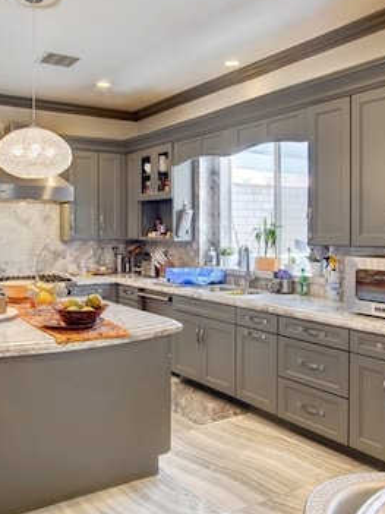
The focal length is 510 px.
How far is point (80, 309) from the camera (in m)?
2.693
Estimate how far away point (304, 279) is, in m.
4.201
